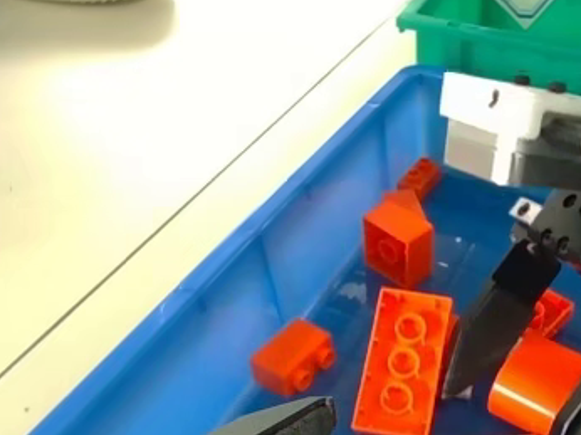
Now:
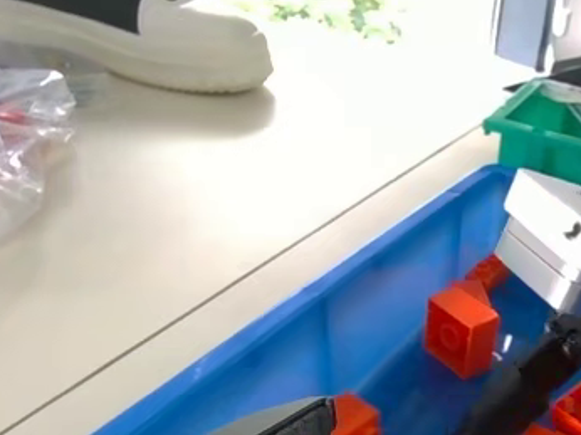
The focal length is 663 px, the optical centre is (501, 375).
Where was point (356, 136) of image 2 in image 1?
[269, 38]
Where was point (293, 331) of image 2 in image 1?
[236, 271]
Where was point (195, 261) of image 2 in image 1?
[126, 198]
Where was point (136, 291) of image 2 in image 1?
[74, 237]
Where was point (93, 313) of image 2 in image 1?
[35, 265]
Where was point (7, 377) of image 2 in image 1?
out of view
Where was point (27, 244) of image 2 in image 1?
out of view
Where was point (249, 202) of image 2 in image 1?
[169, 127]
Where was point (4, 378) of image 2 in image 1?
out of view
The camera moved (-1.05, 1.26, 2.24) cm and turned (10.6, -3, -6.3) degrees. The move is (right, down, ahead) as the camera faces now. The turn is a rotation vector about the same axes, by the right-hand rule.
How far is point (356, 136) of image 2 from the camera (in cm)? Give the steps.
Same point in image 1: (269, 38)
Lens distortion: too large to triangulate
Depth ≈ 52.4 cm
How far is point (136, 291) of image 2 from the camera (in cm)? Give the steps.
Same point in image 1: (74, 237)
Lens distortion: too large to triangulate
Depth ≈ 32.8 cm
